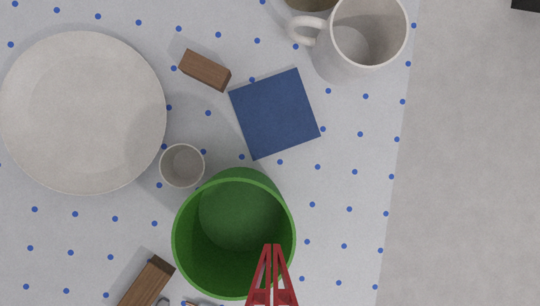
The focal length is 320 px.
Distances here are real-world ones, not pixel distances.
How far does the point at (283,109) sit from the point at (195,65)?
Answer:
11.7 centimetres.
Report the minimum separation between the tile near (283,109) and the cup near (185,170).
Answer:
5.5 centimetres.
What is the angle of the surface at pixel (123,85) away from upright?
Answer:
90 deg.
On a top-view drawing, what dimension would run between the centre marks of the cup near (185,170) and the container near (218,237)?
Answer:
8.7 centimetres.
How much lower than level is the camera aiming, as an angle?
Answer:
86 deg.
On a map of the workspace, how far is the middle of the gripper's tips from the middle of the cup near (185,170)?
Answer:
9.0 centimetres.
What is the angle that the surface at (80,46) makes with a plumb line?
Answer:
66 deg.
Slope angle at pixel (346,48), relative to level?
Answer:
0 deg.
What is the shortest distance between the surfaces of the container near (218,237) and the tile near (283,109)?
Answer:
0.9 centimetres.
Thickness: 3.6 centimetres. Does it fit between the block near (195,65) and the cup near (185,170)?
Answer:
Yep.
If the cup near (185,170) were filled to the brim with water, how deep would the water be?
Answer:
3.5 centimetres.
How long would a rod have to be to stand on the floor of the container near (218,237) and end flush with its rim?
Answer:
11.7 centimetres.
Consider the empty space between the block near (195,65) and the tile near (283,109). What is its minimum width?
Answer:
0.5 centimetres.
